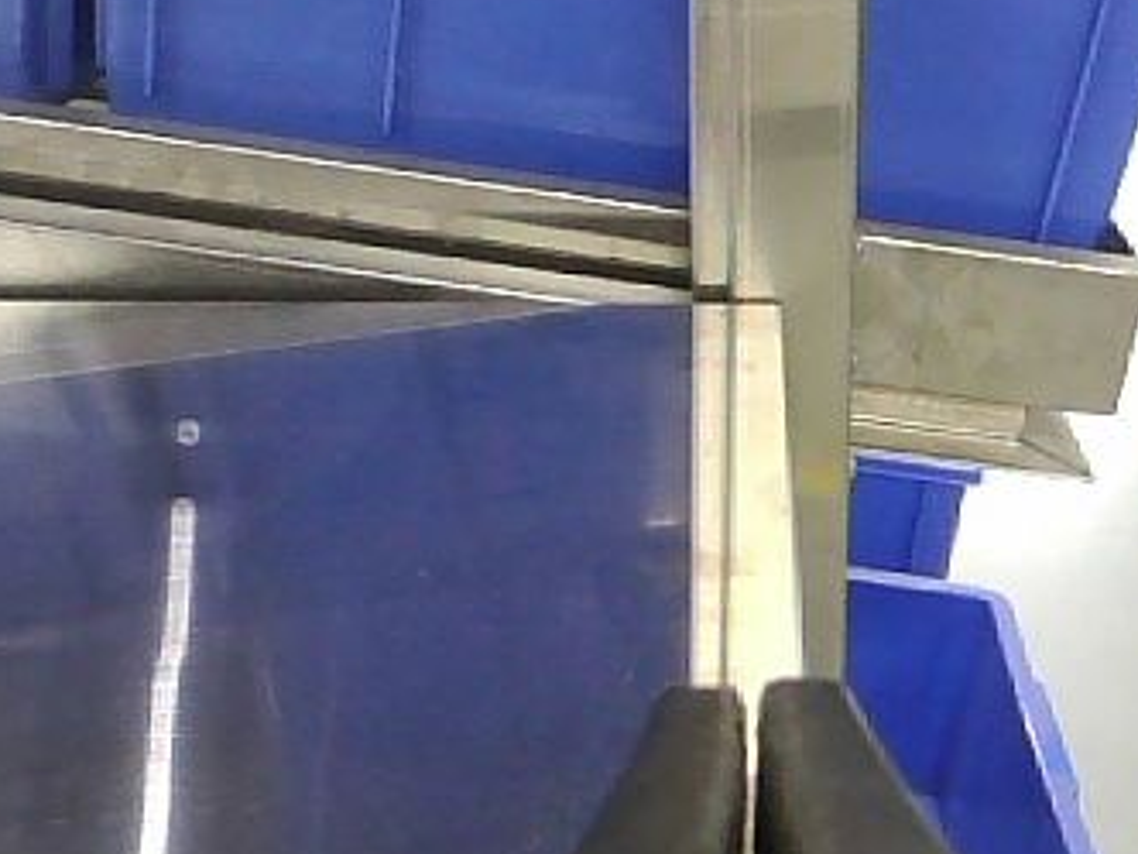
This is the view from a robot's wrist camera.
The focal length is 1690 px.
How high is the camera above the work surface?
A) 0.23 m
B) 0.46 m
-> A
